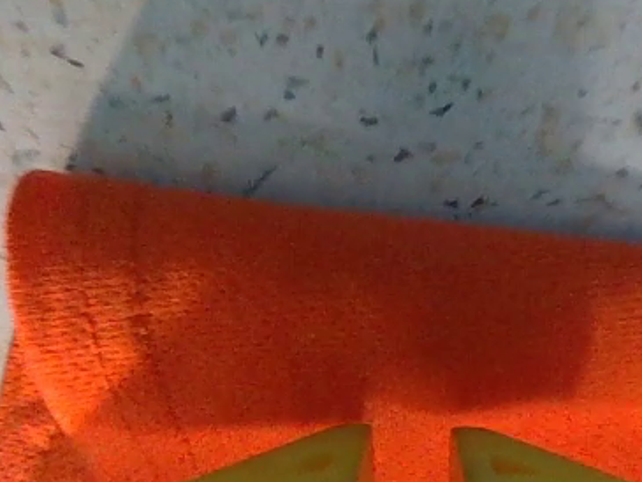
Is the spot at pixel 0,431 nearer the camera than the spot at pixel 421,224, or is it the reverse? Answer: spot at pixel 421,224
Find the distance between the spot at pixel 71,20 and the spot at pixel 285,171. (in metres) Just the number. Answer: 0.038
Depth of the spot at pixel 71,20 from the viewer? (in metres) Just the number. Answer: 0.104
Depth to the spot at pixel 474,171, please. (in metres) Just the number. Answer: 0.101
Let me know the depth of the spot at pixel 317,99. (in metres) Just the number. Answer: 0.102
Quick one: depth of the spot at pixel 285,171? (in metres) Just the number. Answer: 0.105
The spot at pixel 364,7 is how far from the camera? (in metres) Just the number. Answer: 0.097
How much distance lies between the spot at pixel 0,431 and the spot at pixel 474,171, point to point? (in metres) Just the number. Answer: 0.087
